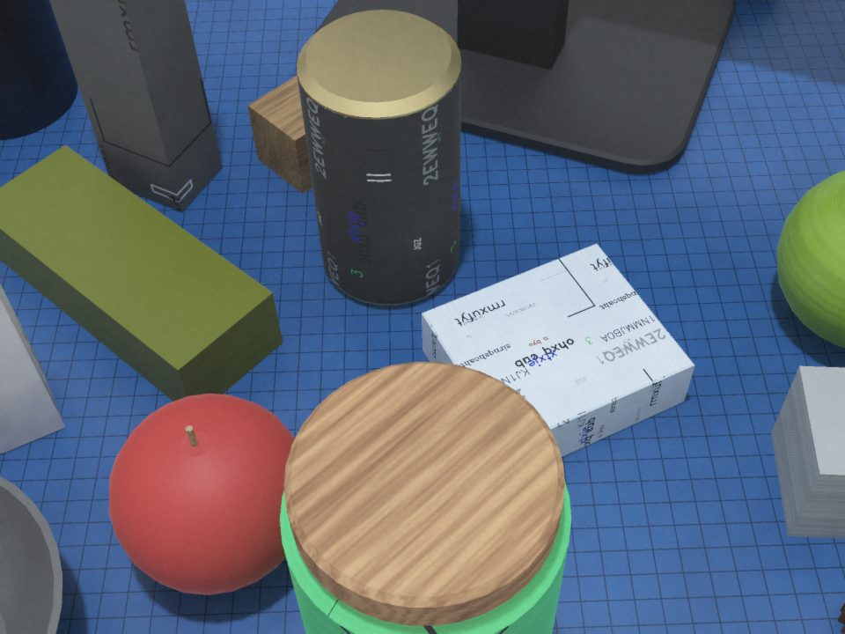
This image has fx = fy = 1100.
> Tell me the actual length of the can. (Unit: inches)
5.2 inches
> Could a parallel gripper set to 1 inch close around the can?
No
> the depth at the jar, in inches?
11.0 inches
